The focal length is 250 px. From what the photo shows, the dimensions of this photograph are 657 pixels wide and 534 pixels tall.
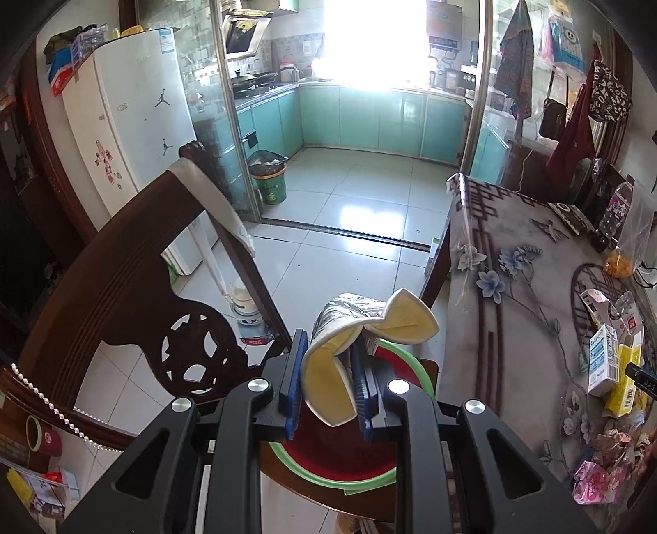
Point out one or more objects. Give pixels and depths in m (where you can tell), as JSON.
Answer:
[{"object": "crumpled paper cup", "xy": [329, 376], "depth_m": 0.097}, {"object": "floral cloth", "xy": [513, 296], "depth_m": 0.332}, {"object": "dark wooden chair", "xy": [122, 287], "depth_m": 0.228}, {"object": "white fridge", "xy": [127, 119]}, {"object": "small green kitchen bin", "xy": [269, 180], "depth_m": 1.675}, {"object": "white drink carton", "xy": [601, 357]}]

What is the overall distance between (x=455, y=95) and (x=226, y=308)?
2.63 meters

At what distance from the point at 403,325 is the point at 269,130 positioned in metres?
2.23

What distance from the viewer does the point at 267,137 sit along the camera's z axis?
1879 millimetres

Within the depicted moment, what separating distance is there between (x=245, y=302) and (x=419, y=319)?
47.6 cm

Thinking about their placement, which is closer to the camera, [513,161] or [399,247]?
[513,161]

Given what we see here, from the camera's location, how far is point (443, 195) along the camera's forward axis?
1.83 m

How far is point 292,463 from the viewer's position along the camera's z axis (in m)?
0.27

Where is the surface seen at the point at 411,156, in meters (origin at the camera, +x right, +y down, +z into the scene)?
(0.839, -1.227, 2.282)

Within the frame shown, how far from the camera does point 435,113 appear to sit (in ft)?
5.97

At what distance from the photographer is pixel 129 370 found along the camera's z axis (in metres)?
0.99

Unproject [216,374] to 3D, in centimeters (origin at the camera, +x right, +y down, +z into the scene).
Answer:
(-19.7, 17.1, 38.6)

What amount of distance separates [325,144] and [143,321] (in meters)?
2.71

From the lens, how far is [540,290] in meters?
0.33

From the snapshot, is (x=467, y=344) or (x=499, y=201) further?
(x=499, y=201)

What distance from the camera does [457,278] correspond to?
39.1 cm

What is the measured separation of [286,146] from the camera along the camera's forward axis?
222.1cm

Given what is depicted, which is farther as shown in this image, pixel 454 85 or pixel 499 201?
pixel 454 85
